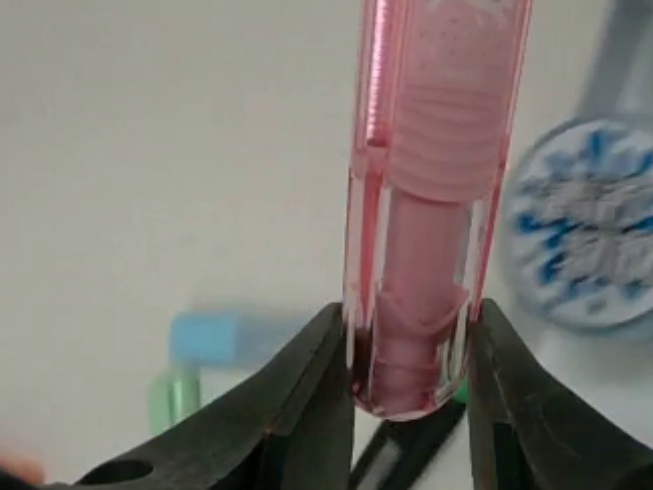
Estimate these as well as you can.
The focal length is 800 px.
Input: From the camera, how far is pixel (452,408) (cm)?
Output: 30.6
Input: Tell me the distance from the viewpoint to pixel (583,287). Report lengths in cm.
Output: 21.5
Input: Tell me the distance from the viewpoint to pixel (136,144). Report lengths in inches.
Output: 18.5
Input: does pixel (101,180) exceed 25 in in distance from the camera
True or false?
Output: false
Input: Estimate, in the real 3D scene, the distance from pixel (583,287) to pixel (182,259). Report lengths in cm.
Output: 26.0
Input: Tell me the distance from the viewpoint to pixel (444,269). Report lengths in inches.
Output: 5.1
